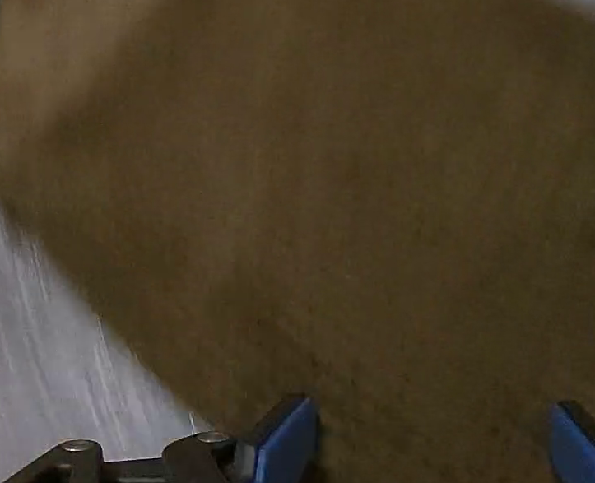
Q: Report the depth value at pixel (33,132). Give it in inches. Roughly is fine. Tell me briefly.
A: Around 10 inches.
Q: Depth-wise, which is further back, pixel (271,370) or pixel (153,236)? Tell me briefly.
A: Pixel (153,236), I'd say.
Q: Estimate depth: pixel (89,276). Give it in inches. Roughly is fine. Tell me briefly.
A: The depth is 8 inches.
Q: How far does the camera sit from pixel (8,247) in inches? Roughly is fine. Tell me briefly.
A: Around 9 inches.
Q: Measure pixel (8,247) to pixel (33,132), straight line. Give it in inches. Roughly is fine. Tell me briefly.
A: It comes to 2 inches.
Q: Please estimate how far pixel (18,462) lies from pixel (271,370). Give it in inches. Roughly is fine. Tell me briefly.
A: I'd say 4 inches.
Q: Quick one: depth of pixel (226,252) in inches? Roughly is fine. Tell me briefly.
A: Pixel (226,252) sits about 8 inches away.
